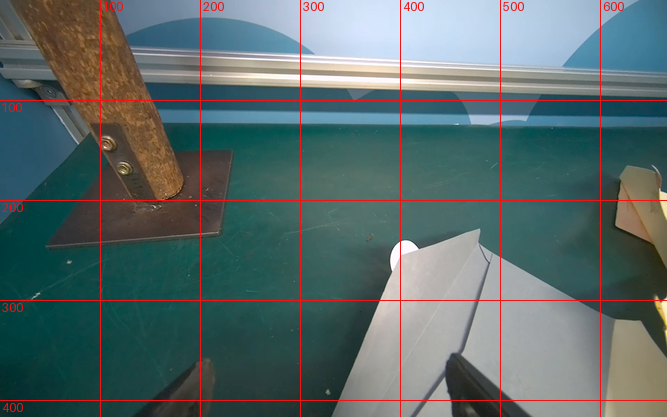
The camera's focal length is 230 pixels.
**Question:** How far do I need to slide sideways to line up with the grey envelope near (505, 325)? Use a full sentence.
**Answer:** With respect to the gripper tips, the lateral displacement of the grey envelope near (505, 325) is 0.138 m to the right.

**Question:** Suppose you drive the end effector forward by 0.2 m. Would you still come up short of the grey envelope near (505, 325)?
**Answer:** nope

